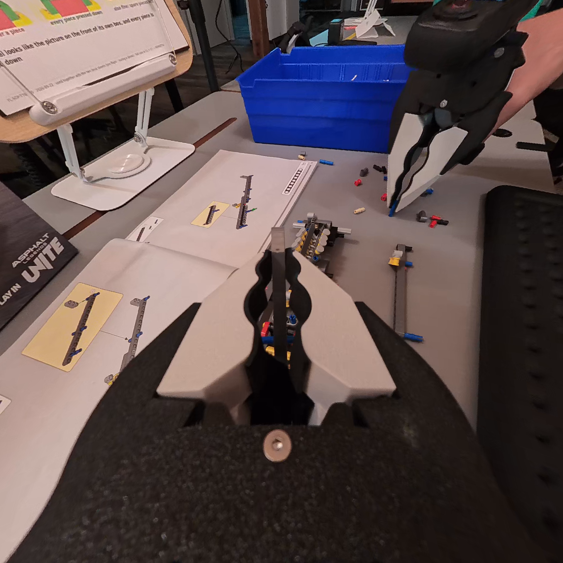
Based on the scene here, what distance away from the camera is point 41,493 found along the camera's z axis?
16.7 cm

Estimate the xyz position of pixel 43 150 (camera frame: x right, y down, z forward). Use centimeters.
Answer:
(-204.8, -112.5, 203.5)

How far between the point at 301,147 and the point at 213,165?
0.167 m

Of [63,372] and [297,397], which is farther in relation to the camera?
[63,372]

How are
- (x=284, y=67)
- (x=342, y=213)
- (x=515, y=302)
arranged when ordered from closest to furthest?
(x=515, y=302)
(x=342, y=213)
(x=284, y=67)

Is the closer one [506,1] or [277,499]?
[277,499]

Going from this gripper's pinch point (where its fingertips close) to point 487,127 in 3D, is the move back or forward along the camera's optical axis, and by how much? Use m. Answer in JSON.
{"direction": "forward", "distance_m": 0.056}

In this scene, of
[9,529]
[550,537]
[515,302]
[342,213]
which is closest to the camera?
[550,537]

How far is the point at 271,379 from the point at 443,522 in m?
0.149

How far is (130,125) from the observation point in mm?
2345

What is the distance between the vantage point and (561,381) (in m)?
0.169

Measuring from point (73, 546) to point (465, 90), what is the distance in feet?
1.083

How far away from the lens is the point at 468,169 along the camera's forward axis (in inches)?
14.29

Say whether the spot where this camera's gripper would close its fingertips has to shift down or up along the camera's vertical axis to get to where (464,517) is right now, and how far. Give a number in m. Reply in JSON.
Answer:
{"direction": "down", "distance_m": 0.055}

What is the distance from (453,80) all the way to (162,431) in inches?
12.47

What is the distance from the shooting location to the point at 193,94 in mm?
2854

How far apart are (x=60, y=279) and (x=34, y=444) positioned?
0.597 ft

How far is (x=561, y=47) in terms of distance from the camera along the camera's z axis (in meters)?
0.195

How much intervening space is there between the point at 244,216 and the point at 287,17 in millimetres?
5406

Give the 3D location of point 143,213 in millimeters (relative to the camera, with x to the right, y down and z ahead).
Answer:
(-208, -102, 356)

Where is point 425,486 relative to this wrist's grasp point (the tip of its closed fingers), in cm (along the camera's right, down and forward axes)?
(2.7, 5.3, -10.9)

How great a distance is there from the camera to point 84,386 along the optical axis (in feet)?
0.681

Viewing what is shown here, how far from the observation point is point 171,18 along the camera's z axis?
1.166 feet

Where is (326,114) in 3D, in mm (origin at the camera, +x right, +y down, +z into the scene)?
(73, -273, 386)

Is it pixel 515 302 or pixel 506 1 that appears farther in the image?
pixel 515 302

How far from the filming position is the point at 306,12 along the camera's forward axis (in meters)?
4.412

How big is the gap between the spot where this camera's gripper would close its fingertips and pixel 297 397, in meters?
0.111
